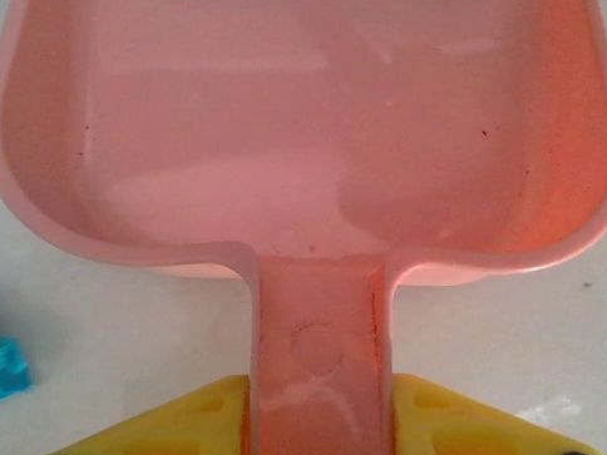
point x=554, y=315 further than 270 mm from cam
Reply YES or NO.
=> NO
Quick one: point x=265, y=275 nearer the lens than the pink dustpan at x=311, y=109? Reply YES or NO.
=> YES
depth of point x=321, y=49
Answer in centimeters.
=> About 14.4 cm from the camera.
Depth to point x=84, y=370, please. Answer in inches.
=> It's 4.8 in away.
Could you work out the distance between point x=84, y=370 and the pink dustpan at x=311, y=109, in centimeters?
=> About 9.0 cm.
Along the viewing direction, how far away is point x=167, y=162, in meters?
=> That's 0.133 m.
